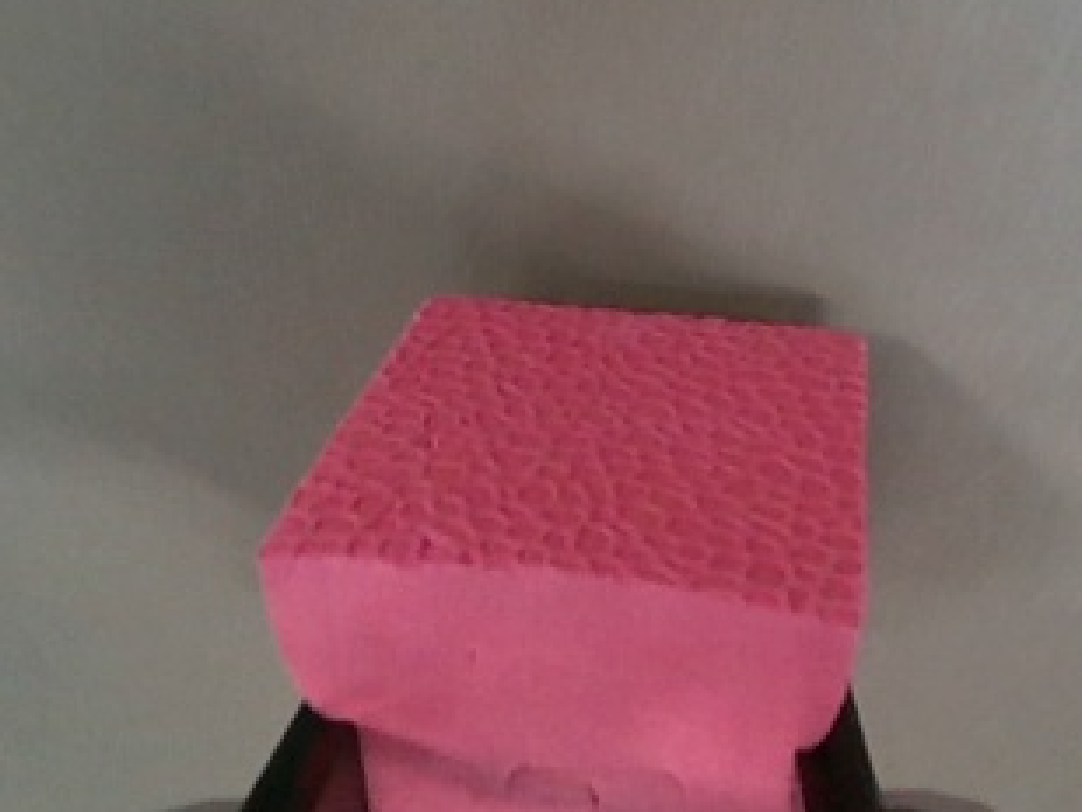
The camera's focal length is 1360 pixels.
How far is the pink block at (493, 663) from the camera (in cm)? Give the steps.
Actual size: about 5.6 cm
Edge pixels: (283, 643), (841, 696)
Apparent size = sqrt((841 - 283)^2 + (696 - 643)^2) = 561 px
Distance = focal length * actual size / apparent size = 1360 * 5.6 / 561 = 13.6 cm
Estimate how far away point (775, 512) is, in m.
0.14
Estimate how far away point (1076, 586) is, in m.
0.20
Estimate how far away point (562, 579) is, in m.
0.13
